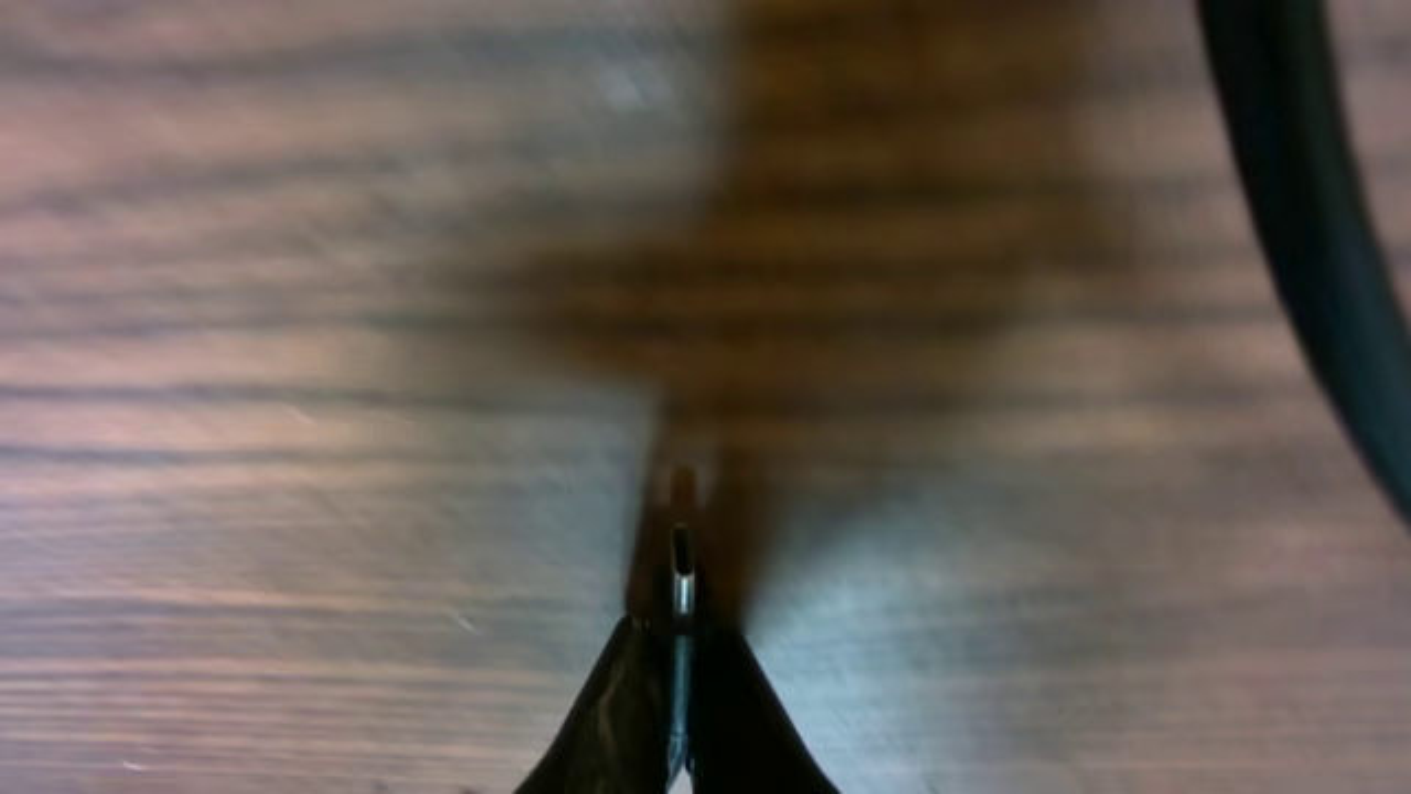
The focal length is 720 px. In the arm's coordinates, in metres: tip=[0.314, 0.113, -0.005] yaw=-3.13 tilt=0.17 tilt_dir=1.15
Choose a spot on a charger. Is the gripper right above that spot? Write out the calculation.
Charger: at (682, 565)
Where the gripper would land: (699, 631)
Error right in the image: about -0.003 m
Error up in the image: about 0.014 m
Image right, in the arm's axes = (cos(yaw), sin(yaw)) = (cos(-3.13), sin(-3.13)) = (-1.000, -0.012)
Image up, in the arm's axes = (-sin(yaw), cos(yaw)) = (0.012, -1.000)
Move = error right * image right + error up * image up = -0.003 * (-1.000, -0.012) + 0.014 * (0.012, -1.000) = (0.003, -0.014) m
Target = tip + move = (0.314, 0.113) + (0.003, -0.014) = (0.317, 0.099) m
Distance to move = sqrt(0.003^2 + (-0.014)^2) = 0.014 m
Lined up (within 0.02 m)? 0.014 < 0.02, so yes
